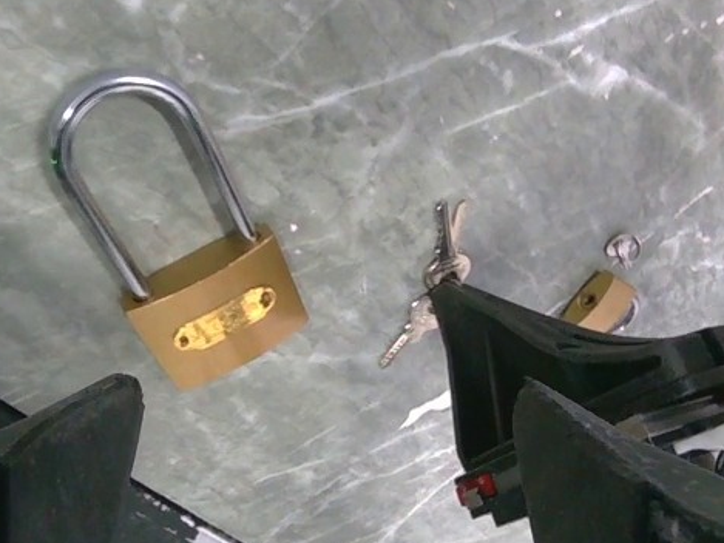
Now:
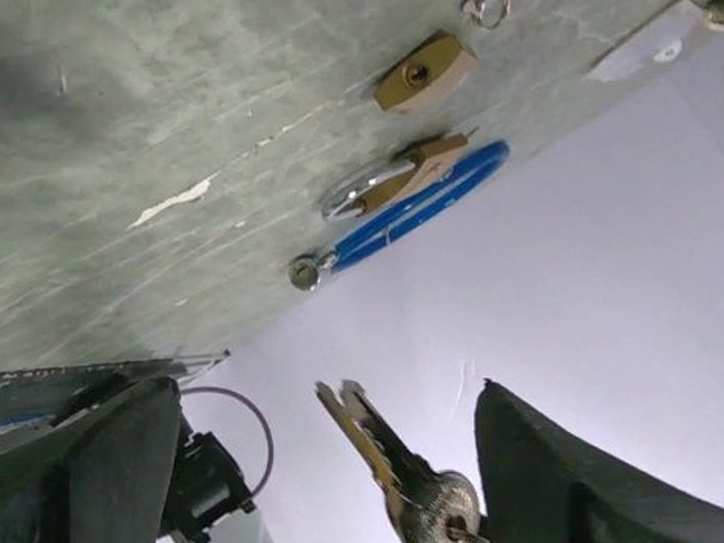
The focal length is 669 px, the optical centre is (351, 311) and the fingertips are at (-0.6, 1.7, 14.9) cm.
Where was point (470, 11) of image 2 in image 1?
[613, 254]
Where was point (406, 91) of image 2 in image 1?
[582, 313]
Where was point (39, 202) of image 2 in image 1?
[349, 381]
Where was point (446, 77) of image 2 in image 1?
[609, 301]
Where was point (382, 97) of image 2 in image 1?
[568, 320]
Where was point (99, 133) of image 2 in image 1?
[380, 327]
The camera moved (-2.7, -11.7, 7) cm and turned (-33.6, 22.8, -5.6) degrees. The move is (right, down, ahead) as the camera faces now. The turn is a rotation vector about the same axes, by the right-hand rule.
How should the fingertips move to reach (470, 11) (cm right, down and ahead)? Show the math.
Match in image 1: (613, 254)
Lens distortion: small
Corrected for the turn = (613, 254) rotated by (33.6, -22.8, 5.6) degrees = (382, -179)
Shift in y = -179 - 11 = -190 px
Pixels from centre = -179 - 311 = -490 px
Depth = (focal length × move down - pixels from centre × move ahead) / shift = (669 × (-11.7) - (-490) × 7) / (-190) = (-7827.3 - (-3430)) / (-190) = -4397.3 / (-190) = 23.1 cm
Right of the camera = (x - centre x) × depth / focal length = (470 - 351) × 23.1 / 669 = 4.1 cm
Down from the camera = (y - centre y) × depth / focal length = (11 - 311) × 23.1 / 669 = -10.4 cm
From the fingertips = (right, down, depth) - fingertips = (4.1, -10.4, 23.1) - (-0.6, 1.7, 14.9) = (4.7, -12.1, 8.2) cm
Would the fingertips close on that exact spot? no
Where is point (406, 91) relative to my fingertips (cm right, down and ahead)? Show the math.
Match in image 1: (582, 313)
Lens distortion: small
Corrected for the turn = (582, 313) rotated by (33.6, -22.8, 5.6) degrees = (336, -108)
Shift in y = -108 - 91 = -199 px
Pixels from centre = -108 - 311 = -419 px
Depth = (focal length × move down - pixels from centre × move ahead) / shift = (669 × (-11.7) - (-419) × 7) / (-199) = (-7827.3 - (-2933)) / (-199) = -4894.3 / (-199) = 24.6 cm
Right of the camera = (x - centre x) × depth / focal length = (406 - 351) × 24.6 / 669 = 2.0 cm
Down from the camera = (y - centre y) × depth / focal length = (91 - 311) × 24.6 / 669 = -8.1 cm
From the fingertips = (right, down, depth) - fingertips = (2.0, -8.1, 24.6) - (-0.6, 1.7, 14.9) = (2.6, -9.8, 9.7) cm
Would the fingertips close on that exact spot? no
